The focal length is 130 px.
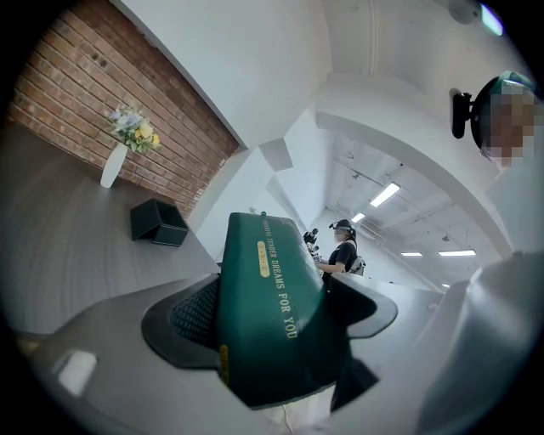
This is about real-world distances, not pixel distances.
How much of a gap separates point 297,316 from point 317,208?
177.90 inches

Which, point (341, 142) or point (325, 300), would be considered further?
point (341, 142)

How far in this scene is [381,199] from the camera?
2453 mm

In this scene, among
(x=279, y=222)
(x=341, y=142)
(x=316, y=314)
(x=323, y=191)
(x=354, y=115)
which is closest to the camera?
(x=316, y=314)

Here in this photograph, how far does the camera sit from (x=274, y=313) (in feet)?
0.222

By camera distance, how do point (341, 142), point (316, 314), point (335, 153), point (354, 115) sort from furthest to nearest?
point (335, 153) → point (341, 142) → point (354, 115) → point (316, 314)

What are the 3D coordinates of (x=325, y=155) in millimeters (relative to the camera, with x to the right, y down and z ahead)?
(1023, -1211, 2333)

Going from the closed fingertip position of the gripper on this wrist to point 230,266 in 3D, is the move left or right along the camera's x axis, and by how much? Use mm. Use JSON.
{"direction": "left", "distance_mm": 42}

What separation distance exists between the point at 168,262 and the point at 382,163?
3.176m

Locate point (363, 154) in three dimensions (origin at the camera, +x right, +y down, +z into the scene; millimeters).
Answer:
(1771, -1216, 2102)

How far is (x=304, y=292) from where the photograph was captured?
80mm

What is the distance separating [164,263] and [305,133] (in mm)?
1327

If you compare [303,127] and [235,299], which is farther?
[303,127]

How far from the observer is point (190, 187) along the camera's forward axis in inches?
33.86

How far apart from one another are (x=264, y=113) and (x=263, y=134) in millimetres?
167

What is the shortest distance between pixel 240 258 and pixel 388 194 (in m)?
3.231

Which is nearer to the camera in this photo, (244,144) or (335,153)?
(244,144)

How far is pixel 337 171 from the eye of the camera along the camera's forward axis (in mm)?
3129

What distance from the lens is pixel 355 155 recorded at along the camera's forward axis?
226.4 centimetres

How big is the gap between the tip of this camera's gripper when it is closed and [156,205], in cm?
63.3

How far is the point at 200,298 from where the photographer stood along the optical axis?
6.5cm

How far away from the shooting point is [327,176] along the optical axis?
331.3 centimetres

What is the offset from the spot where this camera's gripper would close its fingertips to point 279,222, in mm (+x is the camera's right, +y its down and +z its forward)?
(-3, -47, 18)

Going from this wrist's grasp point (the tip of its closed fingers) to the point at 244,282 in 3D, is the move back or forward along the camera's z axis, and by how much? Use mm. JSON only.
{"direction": "back", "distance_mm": 27}

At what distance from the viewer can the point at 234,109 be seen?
2.132ft

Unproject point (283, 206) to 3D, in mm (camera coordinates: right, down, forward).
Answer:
(181, -179, 2437)

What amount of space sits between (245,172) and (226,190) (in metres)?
0.208
